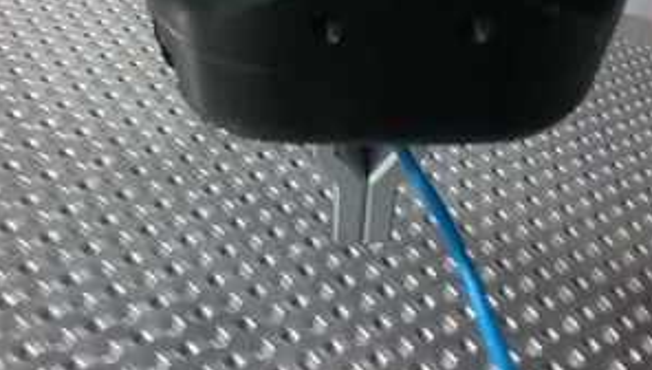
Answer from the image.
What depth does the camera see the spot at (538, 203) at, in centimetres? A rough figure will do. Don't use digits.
Forty centimetres.
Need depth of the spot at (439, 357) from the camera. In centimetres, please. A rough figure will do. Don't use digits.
Thirty centimetres.
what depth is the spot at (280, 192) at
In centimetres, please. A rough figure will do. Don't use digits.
Thirty-seven centimetres.
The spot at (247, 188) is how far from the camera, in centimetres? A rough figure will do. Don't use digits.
Thirty-six centimetres.
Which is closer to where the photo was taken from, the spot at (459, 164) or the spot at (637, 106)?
The spot at (459, 164).
